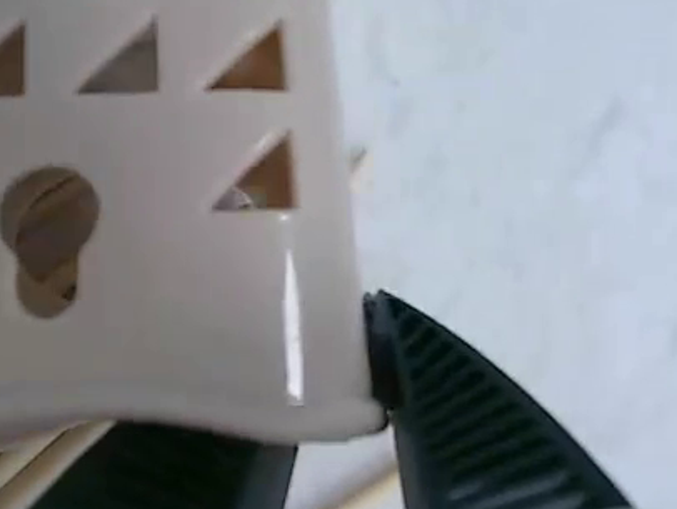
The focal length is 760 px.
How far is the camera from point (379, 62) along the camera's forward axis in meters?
0.202

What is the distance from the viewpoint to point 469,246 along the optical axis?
7.94 inches

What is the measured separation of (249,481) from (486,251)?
11.0 centimetres

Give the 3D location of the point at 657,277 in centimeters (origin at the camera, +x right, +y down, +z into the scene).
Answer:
(8.8, 0.6, 20.8)

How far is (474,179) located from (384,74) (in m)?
0.038

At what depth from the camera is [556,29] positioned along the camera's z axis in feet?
0.688

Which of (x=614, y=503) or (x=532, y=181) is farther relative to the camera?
(x=532, y=181)

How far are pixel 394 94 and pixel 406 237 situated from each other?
0.128ft

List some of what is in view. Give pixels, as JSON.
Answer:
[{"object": "basket", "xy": [174, 304]}]

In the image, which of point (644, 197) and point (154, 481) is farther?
point (644, 197)

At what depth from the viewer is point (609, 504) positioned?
0.333ft

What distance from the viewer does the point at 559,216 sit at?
206mm

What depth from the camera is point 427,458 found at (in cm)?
11.3

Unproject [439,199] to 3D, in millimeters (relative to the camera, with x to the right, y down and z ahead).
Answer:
(27, -15, 202)

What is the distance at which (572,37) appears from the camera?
210mm

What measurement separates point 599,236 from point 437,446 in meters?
0.113

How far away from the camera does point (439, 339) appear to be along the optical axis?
0.471 ft
